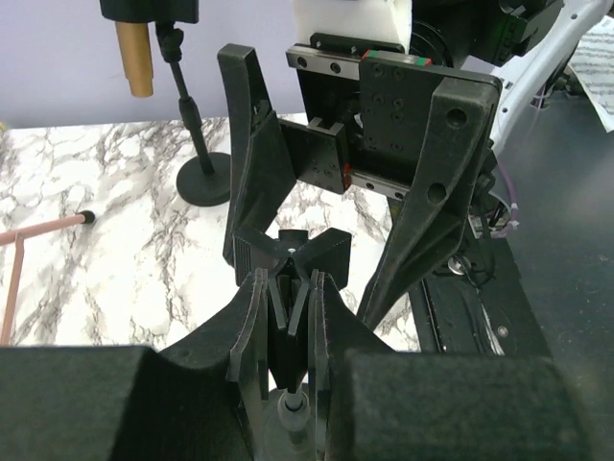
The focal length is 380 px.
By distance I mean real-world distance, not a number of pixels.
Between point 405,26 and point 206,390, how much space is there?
167 millimetres

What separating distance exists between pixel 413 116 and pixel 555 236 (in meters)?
0.471

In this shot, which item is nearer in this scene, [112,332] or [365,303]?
[365,303]

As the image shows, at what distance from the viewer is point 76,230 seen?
0.560 meters

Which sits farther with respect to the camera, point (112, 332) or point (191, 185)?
point (191, 185)

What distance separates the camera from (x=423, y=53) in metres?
0.208

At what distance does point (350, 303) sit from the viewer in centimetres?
47.9

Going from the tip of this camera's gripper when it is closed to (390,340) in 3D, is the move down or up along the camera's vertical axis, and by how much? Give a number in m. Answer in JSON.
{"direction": "down", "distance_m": 0.107}

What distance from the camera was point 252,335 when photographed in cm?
8.7

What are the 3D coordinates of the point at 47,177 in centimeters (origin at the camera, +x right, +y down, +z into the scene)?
(-44.5, -9.8, 63.0)

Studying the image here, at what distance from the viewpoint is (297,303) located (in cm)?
12.8

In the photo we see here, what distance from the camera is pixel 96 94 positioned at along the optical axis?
27.65 inches

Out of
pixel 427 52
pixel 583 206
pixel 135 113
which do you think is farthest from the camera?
pixel 135 113

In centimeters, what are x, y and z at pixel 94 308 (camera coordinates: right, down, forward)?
(-27.9, 9.5, 48.3)

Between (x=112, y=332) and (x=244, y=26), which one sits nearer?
(x=112, y=332)

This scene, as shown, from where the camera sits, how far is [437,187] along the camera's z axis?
164 millimetres

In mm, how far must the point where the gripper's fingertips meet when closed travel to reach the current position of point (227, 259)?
92

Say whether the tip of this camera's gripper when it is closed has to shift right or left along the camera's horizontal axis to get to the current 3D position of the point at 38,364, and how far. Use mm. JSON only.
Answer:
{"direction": "left", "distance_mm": 18}

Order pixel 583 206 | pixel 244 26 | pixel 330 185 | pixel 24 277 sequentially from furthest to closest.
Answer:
pixel 244 26 → pixel 583 206 → pixel 24 277 → pixel 330 185

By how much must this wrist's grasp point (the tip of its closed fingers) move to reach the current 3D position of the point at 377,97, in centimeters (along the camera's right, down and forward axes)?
(3.8, -8.3, 2.5)

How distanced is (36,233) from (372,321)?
45.2 cm

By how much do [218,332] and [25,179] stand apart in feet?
2.362

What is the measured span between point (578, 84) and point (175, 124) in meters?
0.763

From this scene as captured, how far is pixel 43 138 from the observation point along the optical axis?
2.260ft

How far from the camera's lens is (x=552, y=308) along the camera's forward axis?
0.466 m

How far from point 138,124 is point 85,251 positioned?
0.289 metres

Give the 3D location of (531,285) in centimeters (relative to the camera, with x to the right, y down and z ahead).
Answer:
(28.9, 6.6, 48.6)
